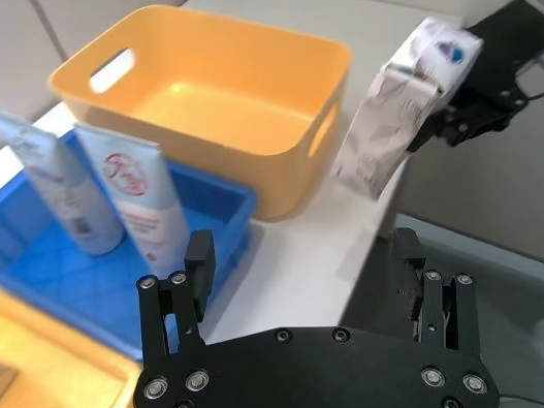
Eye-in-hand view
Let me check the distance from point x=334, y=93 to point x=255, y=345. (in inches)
About 13.9 in, straight-line.
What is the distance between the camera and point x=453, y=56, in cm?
It's about 21.0 cm away.
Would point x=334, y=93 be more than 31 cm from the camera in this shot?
Yes.
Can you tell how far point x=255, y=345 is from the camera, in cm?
About 11.1 cm.
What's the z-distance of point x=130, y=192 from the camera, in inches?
Point x=130, y=192 sits about 12.8 in away.
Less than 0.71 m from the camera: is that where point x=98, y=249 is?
Yes.
